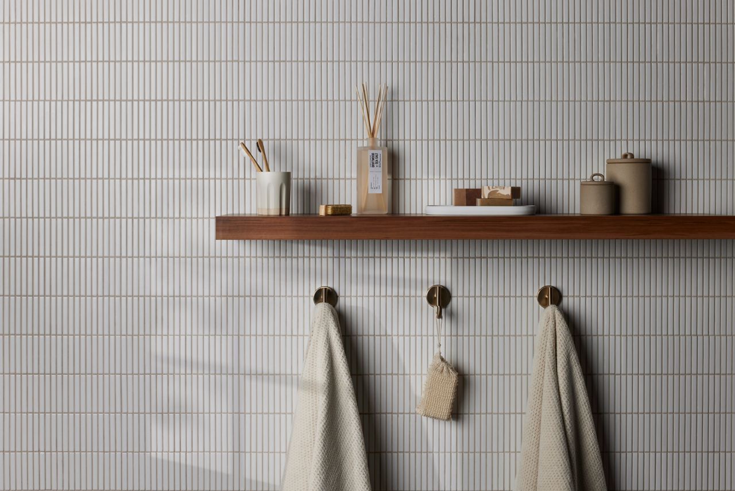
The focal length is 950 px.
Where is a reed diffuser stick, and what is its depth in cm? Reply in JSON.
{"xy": [365, 108], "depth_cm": 221.6}
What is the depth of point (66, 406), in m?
2.253
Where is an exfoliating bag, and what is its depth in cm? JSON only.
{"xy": [438, 387], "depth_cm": 221.5}
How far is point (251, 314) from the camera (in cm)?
225.2
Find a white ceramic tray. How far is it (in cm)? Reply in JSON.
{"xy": [482, 210], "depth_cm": 209.2}
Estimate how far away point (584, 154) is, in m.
2.239
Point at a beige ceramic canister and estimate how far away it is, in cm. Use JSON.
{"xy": [631, 183], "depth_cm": 214.7}
